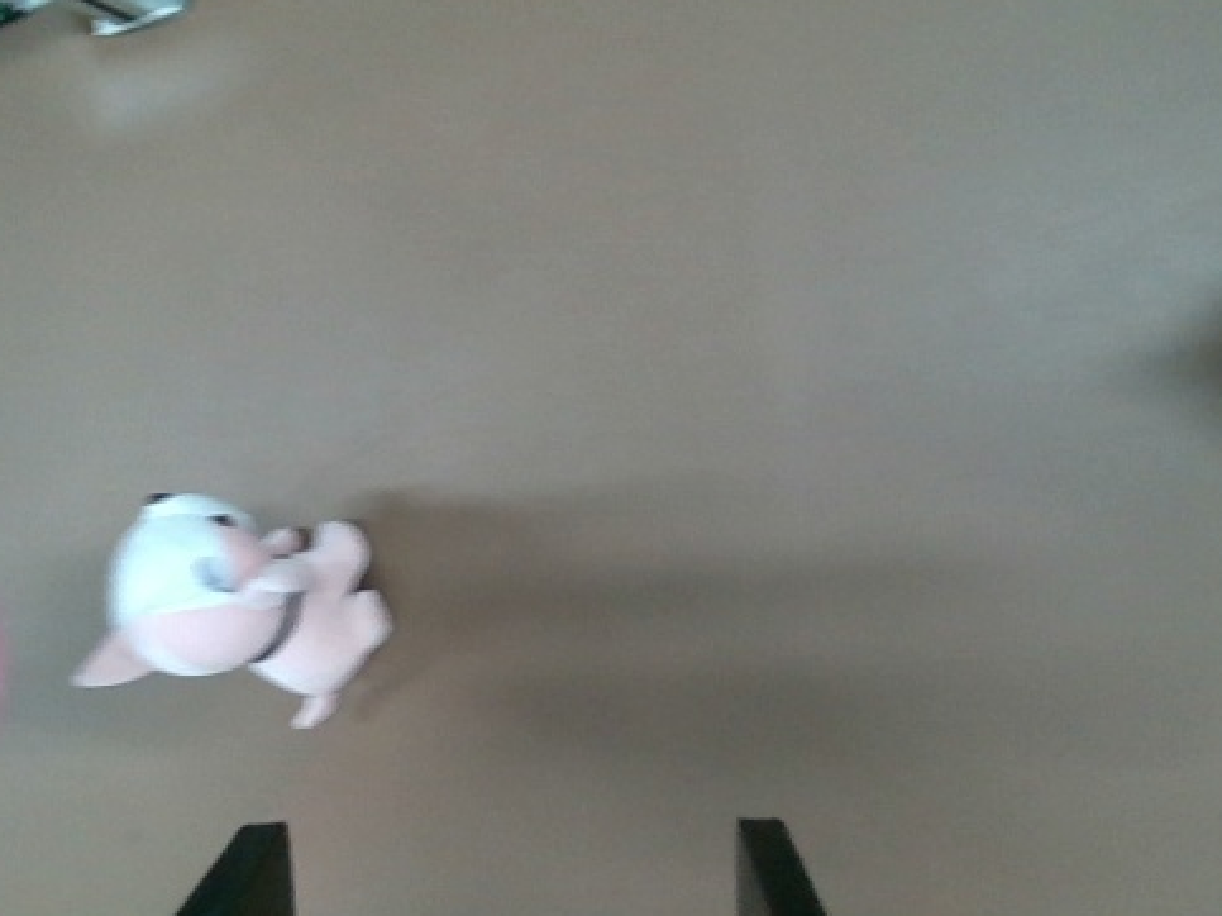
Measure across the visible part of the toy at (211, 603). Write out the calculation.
Real size ≈ 18.9 cm
Edges: (110, 584), (386, 637)
Size in pixels = √((386 − 110)² + (637 − 584)²) = 281 px
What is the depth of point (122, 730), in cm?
82.6
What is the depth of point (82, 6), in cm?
71.1
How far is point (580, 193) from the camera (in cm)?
62.3
